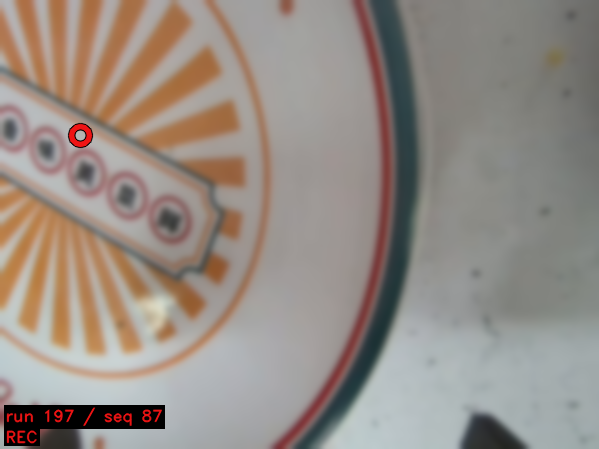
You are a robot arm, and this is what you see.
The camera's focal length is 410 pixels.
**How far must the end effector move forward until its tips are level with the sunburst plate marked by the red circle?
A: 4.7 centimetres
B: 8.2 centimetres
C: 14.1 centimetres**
A: 4.7 centimetres

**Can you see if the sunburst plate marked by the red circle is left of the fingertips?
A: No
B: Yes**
B: Yes

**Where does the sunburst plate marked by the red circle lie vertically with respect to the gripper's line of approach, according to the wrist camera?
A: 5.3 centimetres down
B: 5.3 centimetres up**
B: 5.3 centimetres up

